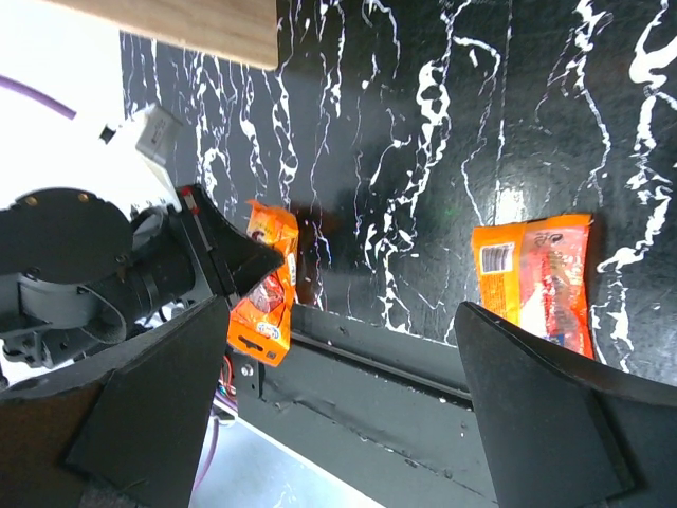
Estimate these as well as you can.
I'd like to know the distance between the surface at x=545, y=22 and the surface at x=101, y=238. Measure in inches. Digits only.
=> 11
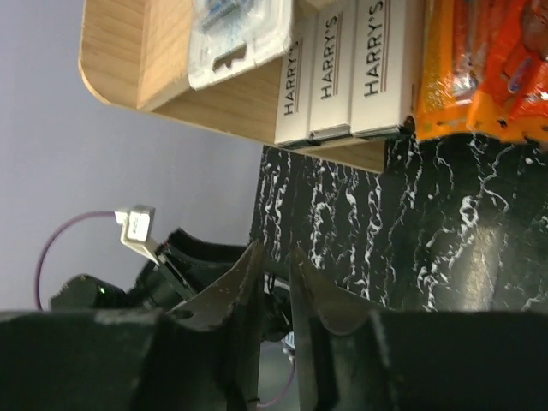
I'd like to know the distance between the surface at x=515, y=78 and the surface at x=169, y=172. Measure in inches. Digits only.
=> 28
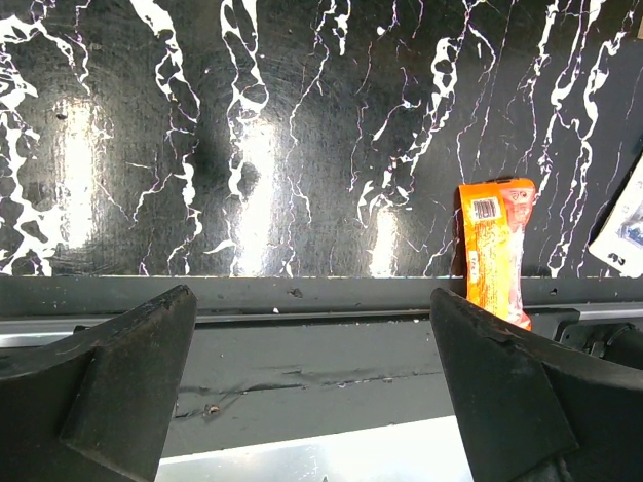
I'd like to know the distance between the surface at x=437, y=105 and the surface at x=120, y=385. Measure in inches. Digits only.
=> 12
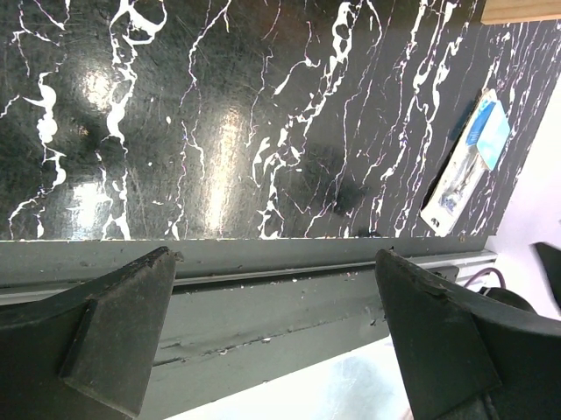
I'd like to know the distance between the surface at x=480, y=126 and the surface at x=51, y=234. Measure in inches. Digits only.
=> 20
